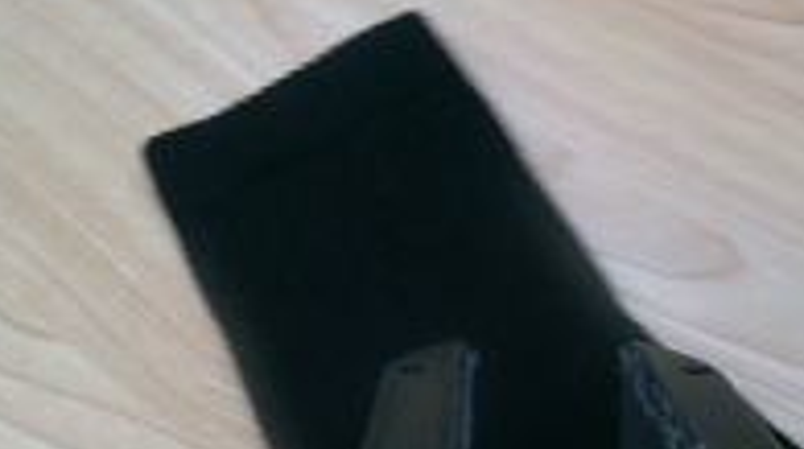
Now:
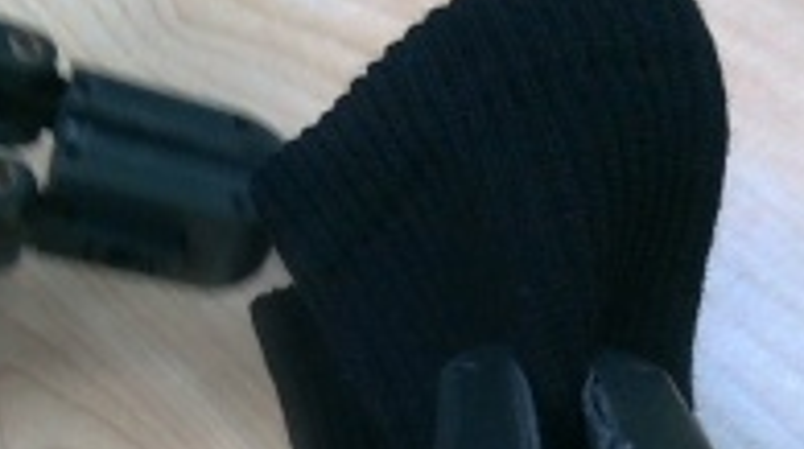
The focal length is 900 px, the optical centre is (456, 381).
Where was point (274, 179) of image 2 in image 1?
moved
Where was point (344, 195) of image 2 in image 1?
moved
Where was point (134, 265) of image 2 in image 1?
out of view
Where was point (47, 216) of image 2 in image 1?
out of view
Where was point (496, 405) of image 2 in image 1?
on the gripper
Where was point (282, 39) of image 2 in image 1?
out of view
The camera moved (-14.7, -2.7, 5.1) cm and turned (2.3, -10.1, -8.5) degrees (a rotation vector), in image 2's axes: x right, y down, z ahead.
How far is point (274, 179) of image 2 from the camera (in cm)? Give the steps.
Same point in image 1: it moved, so can't triangulate
Depth ≈ 10.9 cm
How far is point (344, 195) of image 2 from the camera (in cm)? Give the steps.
Same point in image 1: it moved, so can't triangulate
Depth ≈ 10.5 cm
